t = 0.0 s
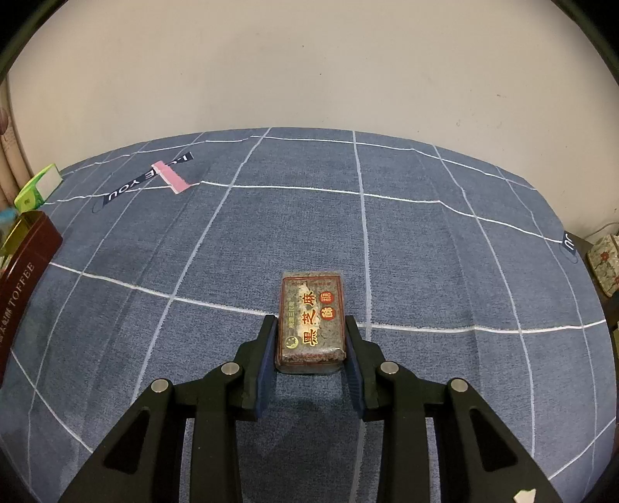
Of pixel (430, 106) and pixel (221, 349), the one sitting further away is pixel (430, 106).
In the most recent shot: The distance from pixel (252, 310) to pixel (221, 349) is 3 cm.
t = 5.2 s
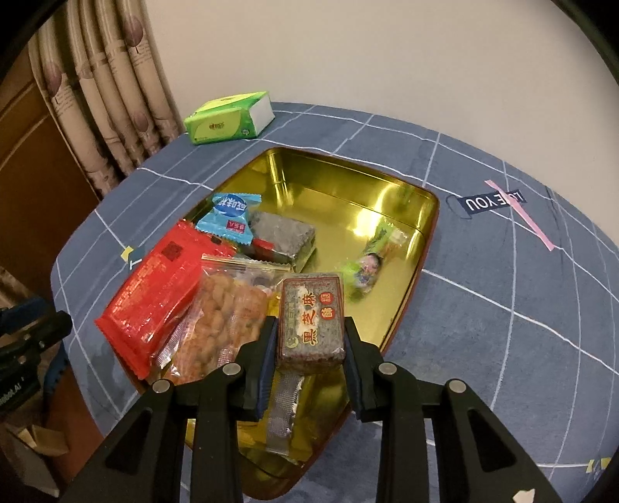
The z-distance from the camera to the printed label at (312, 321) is 11 cm.
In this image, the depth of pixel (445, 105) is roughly 28 cm.
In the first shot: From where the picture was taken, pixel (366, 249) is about 16 cm away.
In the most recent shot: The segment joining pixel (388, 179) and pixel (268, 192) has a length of 13 cm.
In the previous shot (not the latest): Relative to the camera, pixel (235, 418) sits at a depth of 6 cm.
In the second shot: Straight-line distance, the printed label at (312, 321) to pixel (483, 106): 42 cm.
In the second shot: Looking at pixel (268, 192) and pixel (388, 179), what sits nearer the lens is pixel (388, 179).
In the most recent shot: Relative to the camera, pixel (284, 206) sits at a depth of 24 cm.
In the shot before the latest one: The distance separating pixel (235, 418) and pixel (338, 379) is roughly 6 cm.
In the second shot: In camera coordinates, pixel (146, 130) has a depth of 60 cm.
